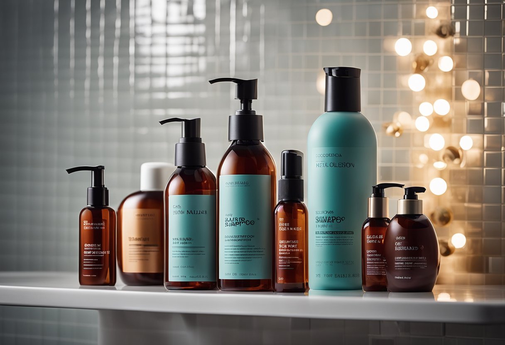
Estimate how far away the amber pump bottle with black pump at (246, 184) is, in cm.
116.0
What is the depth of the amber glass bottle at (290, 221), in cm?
114.6
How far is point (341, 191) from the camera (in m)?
1.162
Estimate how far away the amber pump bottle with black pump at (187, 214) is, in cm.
117.3
